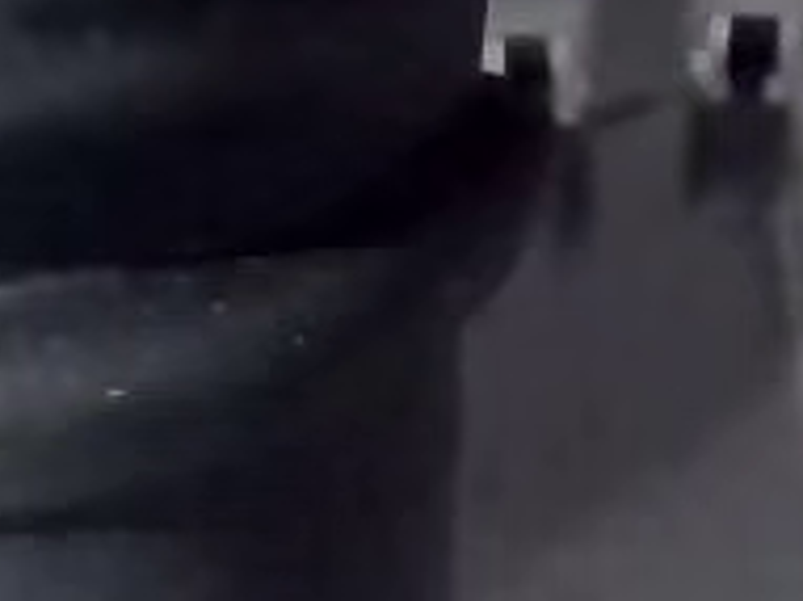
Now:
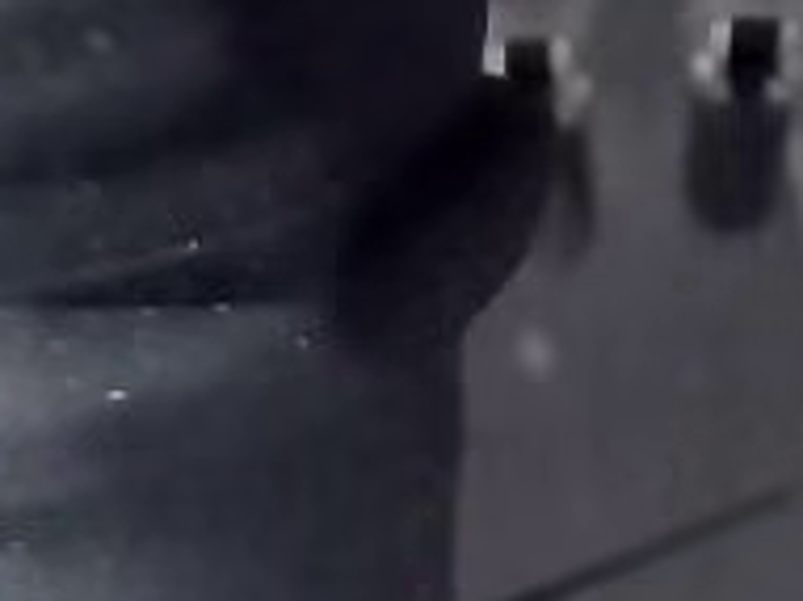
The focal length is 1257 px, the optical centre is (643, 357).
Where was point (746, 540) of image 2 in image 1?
[611, 151]
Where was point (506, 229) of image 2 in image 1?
on the gripper
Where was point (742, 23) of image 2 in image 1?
on the gripper
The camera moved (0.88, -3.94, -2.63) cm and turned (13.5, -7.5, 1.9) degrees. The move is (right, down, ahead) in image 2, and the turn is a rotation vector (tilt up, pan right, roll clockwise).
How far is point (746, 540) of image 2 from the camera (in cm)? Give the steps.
In image 1: (611, 151)
Lens distortion: small
Corrected for the turn = (611, 151) rotated by (-13.5, 7.5, -1.9) degrees = (774, 448)
Parallax in y = 448 - 540 = -92 px
Pixels from centre = 448 - 357 = 91 px
Depth = (focal length * move down - pixels from centre * move ahead) / parallax = (1257 * (-3.94) - 91 * (-2.63)) / (-92) = (-4952.58 - (-239.33)) / (-92) = -4713.25 / (-92) = 51.2 cm
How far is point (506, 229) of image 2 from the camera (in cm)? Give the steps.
In image 1: it moves with the camera, so can't triangulate
Depth ~ 7.3 cm
